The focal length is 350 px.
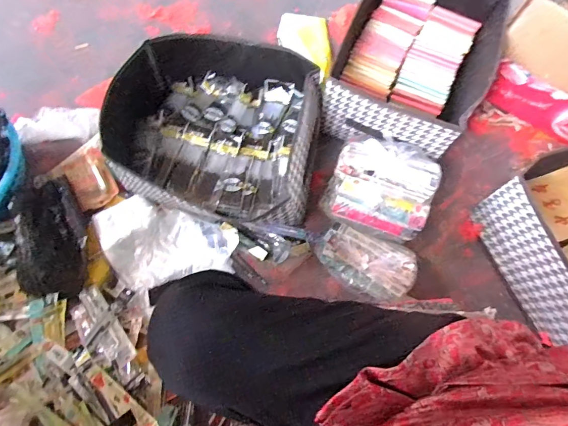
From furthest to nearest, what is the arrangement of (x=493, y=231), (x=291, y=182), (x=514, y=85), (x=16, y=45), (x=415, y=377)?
1. (x=16, y=45)
2. (x=514, y=85)
3. (x=493, y=231)
4. (x=291, y=182)
5. (x=415, y=377)

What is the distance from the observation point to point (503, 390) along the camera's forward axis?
27.2 cm

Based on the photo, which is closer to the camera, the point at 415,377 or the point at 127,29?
the point at 415,377

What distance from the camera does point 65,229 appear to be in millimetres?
731

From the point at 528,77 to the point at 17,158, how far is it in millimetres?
1181

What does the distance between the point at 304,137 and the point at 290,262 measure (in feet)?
0.870

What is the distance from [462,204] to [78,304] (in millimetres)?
857

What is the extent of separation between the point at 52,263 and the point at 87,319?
0.487ft

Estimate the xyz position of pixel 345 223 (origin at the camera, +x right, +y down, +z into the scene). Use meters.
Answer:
(0.125, 0.023, 0.747)

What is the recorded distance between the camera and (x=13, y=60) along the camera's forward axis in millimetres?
974

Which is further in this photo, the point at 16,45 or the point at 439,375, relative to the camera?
the point at 16,45

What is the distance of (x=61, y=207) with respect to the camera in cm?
75.1

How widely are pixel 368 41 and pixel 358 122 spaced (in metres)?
0.251

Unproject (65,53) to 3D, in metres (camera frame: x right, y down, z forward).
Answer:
(-0.634, -0.463, 0.975)

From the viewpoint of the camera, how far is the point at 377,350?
38.0 centimetres

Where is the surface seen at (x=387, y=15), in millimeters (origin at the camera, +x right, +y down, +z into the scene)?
(253, -487, 894)

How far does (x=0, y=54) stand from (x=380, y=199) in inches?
45.17

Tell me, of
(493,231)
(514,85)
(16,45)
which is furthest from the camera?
(16,45)

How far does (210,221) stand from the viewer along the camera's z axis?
0.789 meters

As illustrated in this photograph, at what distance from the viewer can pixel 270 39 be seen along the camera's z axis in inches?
39.60

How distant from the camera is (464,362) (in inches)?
12.90

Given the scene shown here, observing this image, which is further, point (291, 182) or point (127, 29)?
point (127, 29)

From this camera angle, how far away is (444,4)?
898 mm
